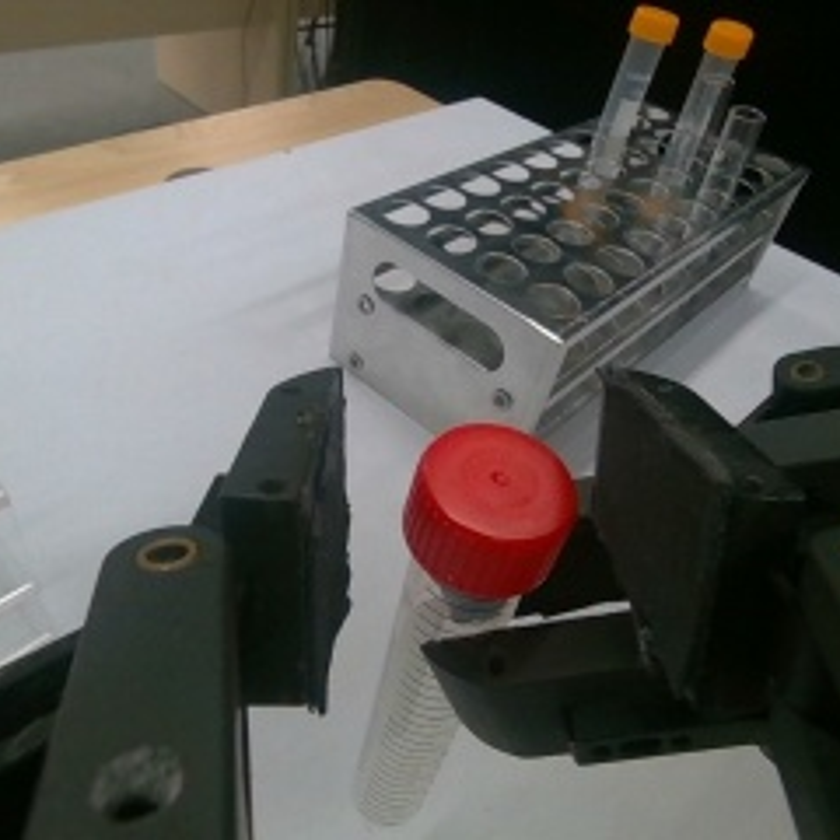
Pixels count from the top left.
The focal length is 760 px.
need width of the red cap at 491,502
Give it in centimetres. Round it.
about 2 cm
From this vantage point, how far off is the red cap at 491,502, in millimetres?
about 92 mm
